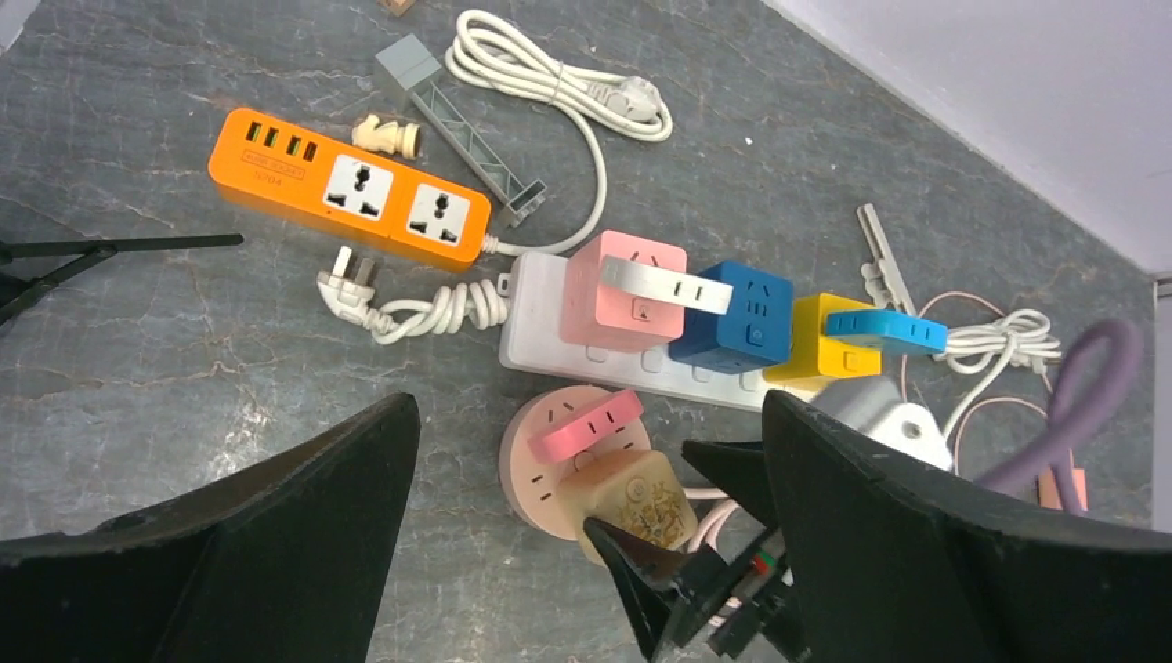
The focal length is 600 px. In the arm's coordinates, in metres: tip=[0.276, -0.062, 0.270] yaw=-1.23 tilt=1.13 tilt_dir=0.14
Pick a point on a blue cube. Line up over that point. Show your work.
Blue cube: pixel (734, 344)
Going straight down, the gripper lands at: (428, 441)
Offset right in the picture: about 0.171 m
Offset up in the picture: about 0.058 m
Picture right, in the arm's axes = (cos(yaw), sin(yaw)) = (cos(-1.23), sin(-1.23)) = (0.334, -0.942)
Picture up, in the arm's axes = (-sin(yaw), cos(yaw)) = (0.942, 0.334)
Move = offset right * picture right + offset up * picture up = 0.171 * (0.334, -0.942) + 0.058 * (0.942, 0.334) = (0.112, -0.142) m
Target = tip + move = (0.276, -0.062) + (0.112, -0.142) = (0.388, -0.204) m
Distance to move = sqrt(0.112^2 + (-0.142)^2) = 0.181 m
Lined up before the move (within 0.02 m)? 0.181 >= 0.02, so no
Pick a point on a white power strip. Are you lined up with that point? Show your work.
White power strip: pixel (535, 351)
Going straight down, the gripper lands at: (428, 441)
Offset right in the picture: about 0.061 m
Offset up in the picture: about 0.057 m
Picture right, in the arm's axes = (cos(yaw), sin(yaw)) = (cos(-1.23), sin(-1.23)) = (0.334, -0.942)
Picture up, in the arm's axes = (-sin(yaw), cos(yaw)) = (0.942, 0.334)
Move = offset right * picture right + offset up * picture up = 0.061 * (0.334, -0.942) + 0.057 * (0.942, 0.334) = (0.074, -0.038) m
Target = tip + move = (0.276, -0.062) + (0.074, -0.038) = (0.350, -0.100) m
Distance to move = sqrt(0.074^2 + (-0.038)^2) = 0.083 m
Lined up (within 0.02 m)? 0.083 >= 0.02, so no
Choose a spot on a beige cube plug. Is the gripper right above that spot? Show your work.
Beige cube plug: pixel (624, 491)
Going straight down, the gripper lands at: (428, 441)
Offset right in the picture: about 0.096 m
Offset up in the picture: about -0.030 m
Picture right, in the arm's axes = (cos(yaw), sin(yaw)) = (cos(-1.23), sin(-1.23)) = (0.334, -0.942)
Picture up, in the arm's axes = (-sin(yaw), cos(yaw)) = (0.942, 0.334)
Move = offset right * picture right + offset up * picture up = 0.096 * (0.334, -0.942) + (-0.030) * (0.942, 0.334) = (0.004, -0.100) m
Target = tip + move = (0.276, -0.062) + (0.004, -0.100) = (0.280, -0.162) m
Distance to move = sqrt(0.004^2 + (-0.100)^2) = 0.100 m
Lined up (within 0.02 m)? 0.100 >= 0.02, so no
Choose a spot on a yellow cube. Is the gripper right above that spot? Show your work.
Yellow cube: pixel (828, 359)
Going straight down, the gripper lands at: (428, 441)
Offset right in the picture: about 0.250 m
Offset up in the picture: about 0.053 m
Picture right, in the arm's axes = (cos(yaw), sin(yaw)) = (cos(-1.23), sin(-1.23)) = (0.334, -0.942)
Picture up, in the arm's axes = (-sin(yaw), cos(yaw)) = (0.942, 0.334)
Move = offset right * picture right + offset up * picture up = 0.250 * (0.334, -0.942) + 0.053 * (0.942, 0.334) = (0.133, -0.218) m
Target = tip + move = (0.276, -0.062) + (0.133, -0.218) = (0.409, -0.280) m
Distance to move = sqrt(0.133^2 + (-0.218)^2) = 0.255 m
Lined up (within 0.02 m)? 0.255 >= 0.02, so no
